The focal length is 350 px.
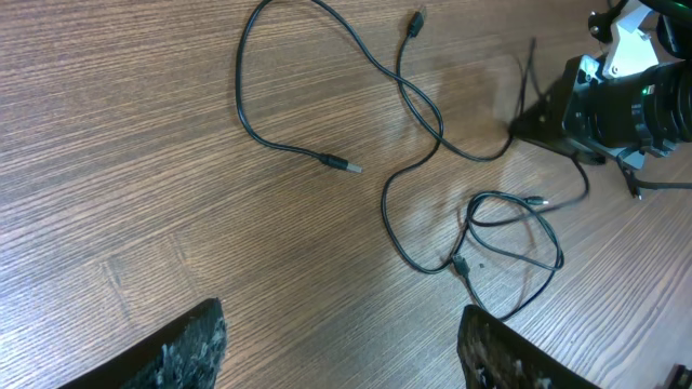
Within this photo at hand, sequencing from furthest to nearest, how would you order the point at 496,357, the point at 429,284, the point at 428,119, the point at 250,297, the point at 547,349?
the point at 547,349 → the point at 428,119 → the point at 429,284 → the point at 250,297 → the point at 496,357

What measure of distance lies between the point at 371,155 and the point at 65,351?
0.23 meters

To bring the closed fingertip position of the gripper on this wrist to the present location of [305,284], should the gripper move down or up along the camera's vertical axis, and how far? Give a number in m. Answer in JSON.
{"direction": "down", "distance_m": 0.029}

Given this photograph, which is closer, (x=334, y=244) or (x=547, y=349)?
(x=334, y=244)

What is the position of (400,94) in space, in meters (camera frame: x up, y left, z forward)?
(0.090, -0.048, 0.314)

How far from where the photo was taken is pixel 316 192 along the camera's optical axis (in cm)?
26.1

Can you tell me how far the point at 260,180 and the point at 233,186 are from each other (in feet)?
0.06

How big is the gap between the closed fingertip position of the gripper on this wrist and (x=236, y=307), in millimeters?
151

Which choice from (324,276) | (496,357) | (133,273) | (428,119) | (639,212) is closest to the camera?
(496,357)

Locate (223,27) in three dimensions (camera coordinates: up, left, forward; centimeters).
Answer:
(11.8, 8.6, 24.4)

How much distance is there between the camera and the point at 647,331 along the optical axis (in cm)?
46.9

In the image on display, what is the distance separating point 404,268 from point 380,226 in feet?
0.14

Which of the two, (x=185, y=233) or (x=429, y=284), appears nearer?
(x=185, y=233)

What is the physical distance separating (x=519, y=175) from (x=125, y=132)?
36.3 centimetres

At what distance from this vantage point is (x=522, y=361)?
6.4 centimetres

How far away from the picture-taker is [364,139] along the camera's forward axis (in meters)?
0.29

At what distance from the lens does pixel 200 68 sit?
0.23 meters

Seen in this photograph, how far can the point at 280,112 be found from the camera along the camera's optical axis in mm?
256

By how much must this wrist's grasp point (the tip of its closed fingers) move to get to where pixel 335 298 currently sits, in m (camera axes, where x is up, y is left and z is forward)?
(-0.042, 0.007, 0.162)

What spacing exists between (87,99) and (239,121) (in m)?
0.09

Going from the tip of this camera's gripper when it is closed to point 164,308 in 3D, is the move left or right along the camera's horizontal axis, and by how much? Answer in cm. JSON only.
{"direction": "left", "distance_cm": 10.6}

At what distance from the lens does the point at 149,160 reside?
21.1 centimetres

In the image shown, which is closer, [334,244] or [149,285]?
[149,285]

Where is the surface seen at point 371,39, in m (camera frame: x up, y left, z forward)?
(0.137, -0.022, 0.306)

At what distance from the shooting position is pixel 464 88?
0.36m

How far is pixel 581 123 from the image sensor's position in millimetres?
278

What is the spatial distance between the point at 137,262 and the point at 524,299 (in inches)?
13.71
